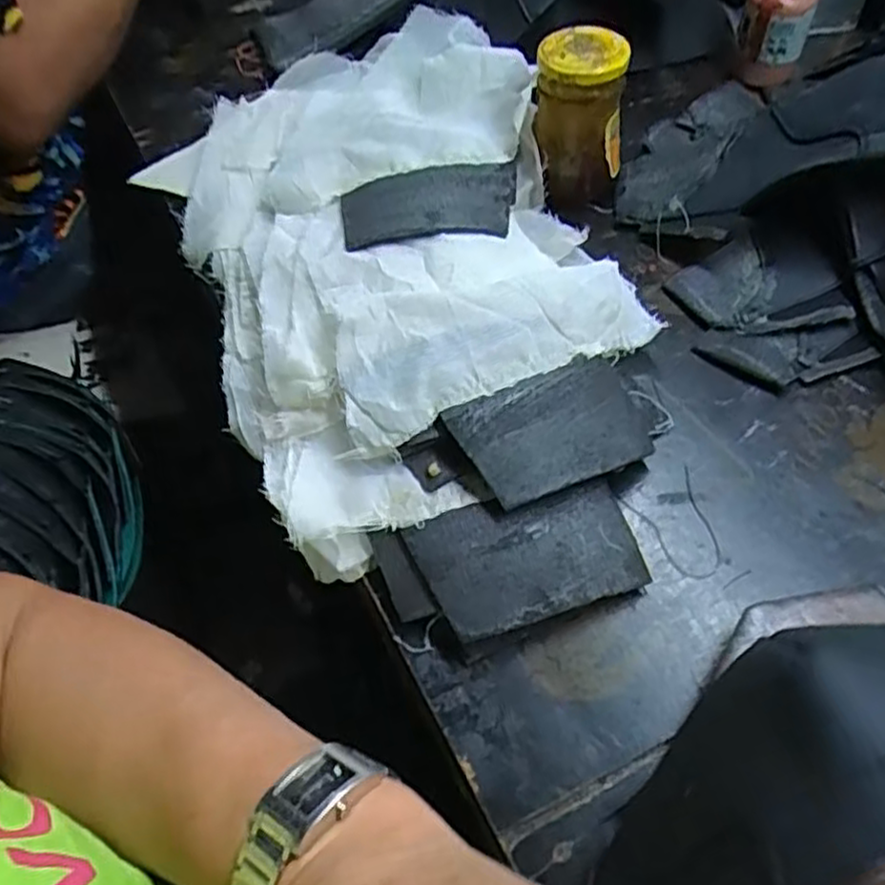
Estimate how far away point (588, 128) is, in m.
0.471
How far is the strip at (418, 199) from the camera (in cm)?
47.8
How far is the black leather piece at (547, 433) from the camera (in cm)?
38.3
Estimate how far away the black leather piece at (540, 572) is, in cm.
36.0
